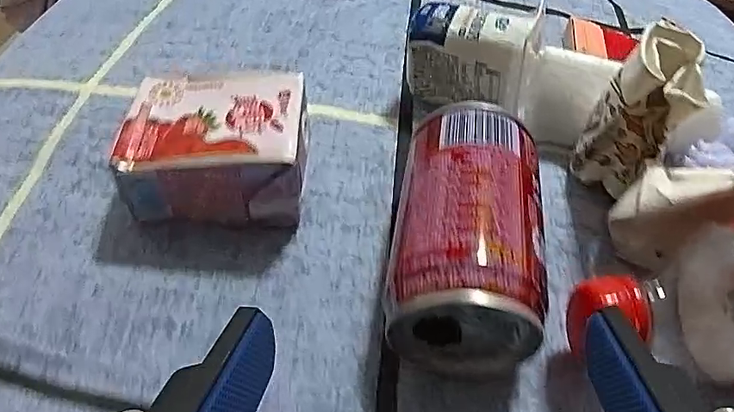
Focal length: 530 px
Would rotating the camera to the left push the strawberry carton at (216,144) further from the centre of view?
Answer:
no
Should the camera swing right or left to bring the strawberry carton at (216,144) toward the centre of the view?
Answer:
left
